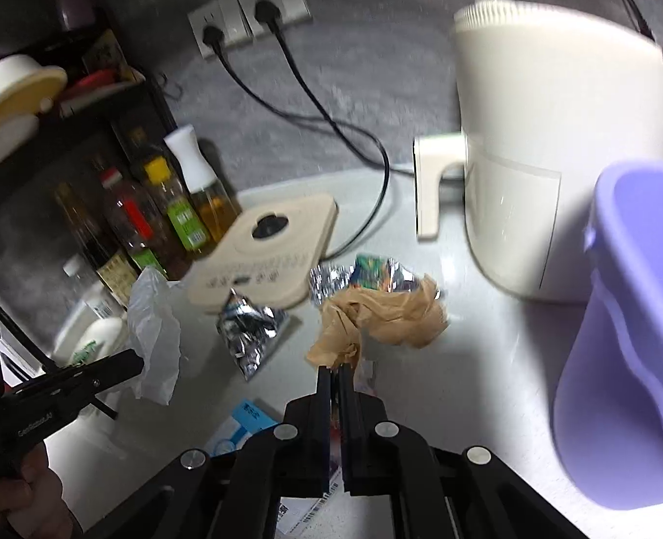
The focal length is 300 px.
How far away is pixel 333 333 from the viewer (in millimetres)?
150

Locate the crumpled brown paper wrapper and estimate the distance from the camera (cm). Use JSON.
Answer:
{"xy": [379, 320], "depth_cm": 16.6}

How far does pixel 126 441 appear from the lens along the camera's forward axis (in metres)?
0.238

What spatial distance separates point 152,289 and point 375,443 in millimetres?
189

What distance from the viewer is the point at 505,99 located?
0.156m

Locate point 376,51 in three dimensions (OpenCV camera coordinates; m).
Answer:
(0.058, -0.288, 0.315)

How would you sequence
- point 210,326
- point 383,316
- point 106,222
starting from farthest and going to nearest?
point 106,222, point 210,326, point 383,316

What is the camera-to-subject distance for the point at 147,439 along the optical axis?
0.236 meters

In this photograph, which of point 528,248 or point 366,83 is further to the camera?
point 366,83

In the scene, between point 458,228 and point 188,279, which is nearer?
point 458,228

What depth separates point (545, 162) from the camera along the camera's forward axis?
160 millimetres

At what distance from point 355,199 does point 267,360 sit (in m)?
0.285

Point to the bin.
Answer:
(648, 342)

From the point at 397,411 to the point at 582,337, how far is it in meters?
0.147

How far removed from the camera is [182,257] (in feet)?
1.512

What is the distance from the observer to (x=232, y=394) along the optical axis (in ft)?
0.858

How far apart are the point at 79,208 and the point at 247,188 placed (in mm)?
296

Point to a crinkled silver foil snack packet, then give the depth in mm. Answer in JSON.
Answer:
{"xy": [250, 332], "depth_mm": 274}

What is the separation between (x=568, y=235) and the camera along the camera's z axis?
17.9cm

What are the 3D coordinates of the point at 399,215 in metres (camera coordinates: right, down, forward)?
(0.096, -0.077, 0.415)
